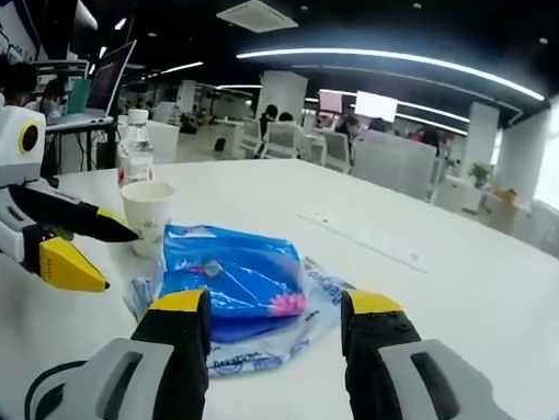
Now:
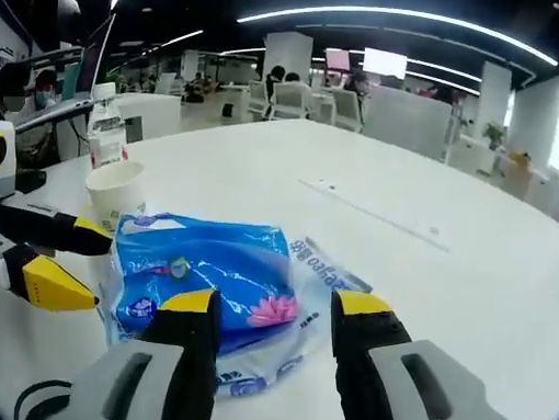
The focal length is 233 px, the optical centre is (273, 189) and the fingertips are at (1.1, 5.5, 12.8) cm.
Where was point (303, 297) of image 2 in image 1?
[309, 295]
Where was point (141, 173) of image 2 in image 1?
[173, 194]
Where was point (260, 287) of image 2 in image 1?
[277, 285]
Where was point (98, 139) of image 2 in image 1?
[129, 158]
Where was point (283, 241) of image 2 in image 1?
[295, 253]
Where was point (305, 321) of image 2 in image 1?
[308, 316]
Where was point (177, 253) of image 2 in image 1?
[211, 256]
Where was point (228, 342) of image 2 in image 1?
[249, 329]
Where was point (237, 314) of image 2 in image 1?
[257, 305]
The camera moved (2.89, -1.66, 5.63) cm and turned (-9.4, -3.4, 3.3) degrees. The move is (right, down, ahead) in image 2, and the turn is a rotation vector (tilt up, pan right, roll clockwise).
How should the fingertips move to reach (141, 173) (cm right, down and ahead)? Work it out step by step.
In image 1: (173, 194)
Lens distortion: too large to triangulate
Depth ≈ 20.5 cm
Right of the camera ≈ -13.1 cm
Down from the camera ≈ -1.6 cm
Offset = (right, down, depth) − fingertips = (-13.1, -1.6, 20.5) − (1.1, 5.5, 12.8) = (-14.2, -7.1, 7.7) cm
Is that point where the fingertips would close? no
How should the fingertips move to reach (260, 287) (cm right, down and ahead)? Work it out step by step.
In image 1: (277, 285)
Lens distortion: small
Without the rotation = (277, 285) rotated by (9.4, 3.4, -3.3) degrees = (295, 242)
Disparity in y = 242 − 287 = -45 px
Pixels from centre = 242 − 189 = 53 px
Depth = (focal length × move down − pixels from centre × move ahead) / disparity = (233 × (-1.66) − 53 × 5.63) / (-45) = (-386.78 − 298.39) / (-45) = -685.17 / (-45) = 15.2 cm
Right of the camera ≈ -0.9 cm
Down from the camera ≈ 6.8 cm
Offset = (right, down, depth) − fingertips = (-0.9, 6.8, 15.2) − (1.1, 5.5, 12.8) = (-2.0, 1.3, 2.4) cm
Is that point where the fingertips would close? no
